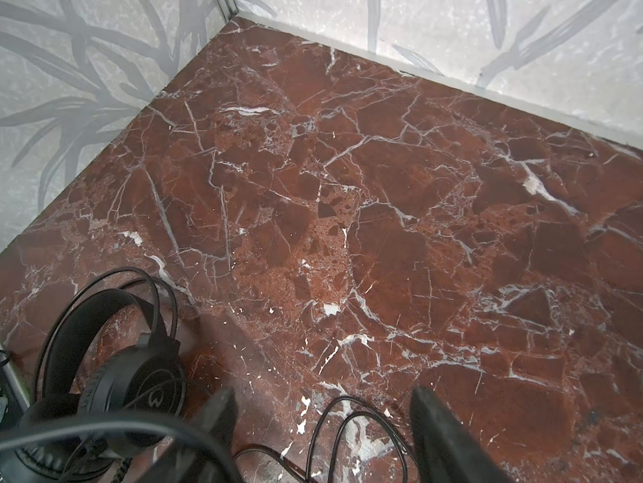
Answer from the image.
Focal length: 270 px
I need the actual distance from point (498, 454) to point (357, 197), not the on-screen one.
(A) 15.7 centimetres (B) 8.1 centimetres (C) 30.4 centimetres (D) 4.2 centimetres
C
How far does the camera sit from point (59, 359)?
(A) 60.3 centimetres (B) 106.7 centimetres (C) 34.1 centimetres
C
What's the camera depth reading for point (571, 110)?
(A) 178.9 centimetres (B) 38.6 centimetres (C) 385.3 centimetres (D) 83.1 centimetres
B
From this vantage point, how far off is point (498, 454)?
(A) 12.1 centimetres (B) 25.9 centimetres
B
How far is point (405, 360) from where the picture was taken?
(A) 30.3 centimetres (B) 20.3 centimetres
A
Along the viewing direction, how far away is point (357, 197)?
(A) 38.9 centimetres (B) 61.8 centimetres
A
